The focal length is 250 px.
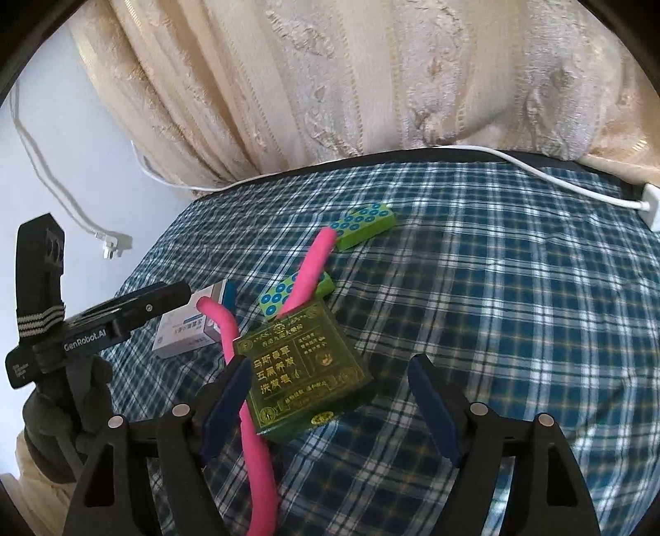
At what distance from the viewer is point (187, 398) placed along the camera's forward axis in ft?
0.61

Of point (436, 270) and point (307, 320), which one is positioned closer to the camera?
point (307, 320)

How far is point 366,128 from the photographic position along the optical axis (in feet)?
1.05

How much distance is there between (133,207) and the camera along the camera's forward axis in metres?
0.47

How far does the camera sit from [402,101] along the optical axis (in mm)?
252

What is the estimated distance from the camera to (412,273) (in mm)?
186

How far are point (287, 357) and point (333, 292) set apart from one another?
3.18 inches

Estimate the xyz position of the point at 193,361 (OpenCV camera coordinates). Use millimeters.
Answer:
(-134, 70, 212)

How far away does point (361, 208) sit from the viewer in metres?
0.27

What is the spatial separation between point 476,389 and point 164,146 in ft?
2.13

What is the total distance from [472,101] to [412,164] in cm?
12.5

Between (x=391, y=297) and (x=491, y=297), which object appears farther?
(x=391, y=297)

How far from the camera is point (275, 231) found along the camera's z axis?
307mm

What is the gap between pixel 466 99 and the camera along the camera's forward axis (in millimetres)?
204

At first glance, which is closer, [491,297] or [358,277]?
[491,297]

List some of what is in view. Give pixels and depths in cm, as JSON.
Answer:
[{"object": "green box", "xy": [303, 371], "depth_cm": 12.7}]

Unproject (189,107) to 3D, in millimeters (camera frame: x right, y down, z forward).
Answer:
(-267, -343, 328)

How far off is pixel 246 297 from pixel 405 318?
156 mm
